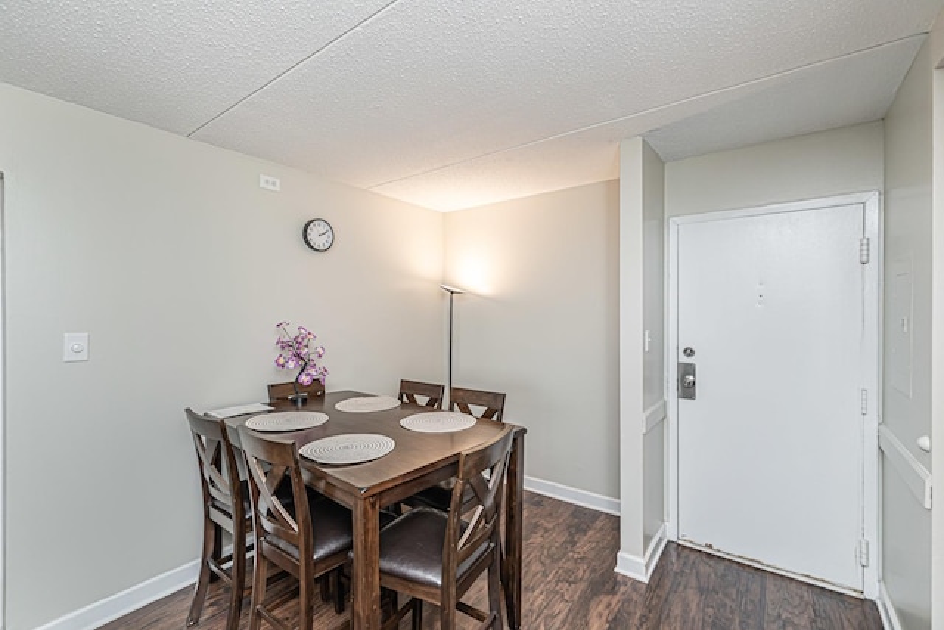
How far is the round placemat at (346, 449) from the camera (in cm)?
166.2
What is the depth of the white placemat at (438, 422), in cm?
206.6
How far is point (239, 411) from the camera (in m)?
2.295
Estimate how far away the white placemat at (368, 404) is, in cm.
243.9
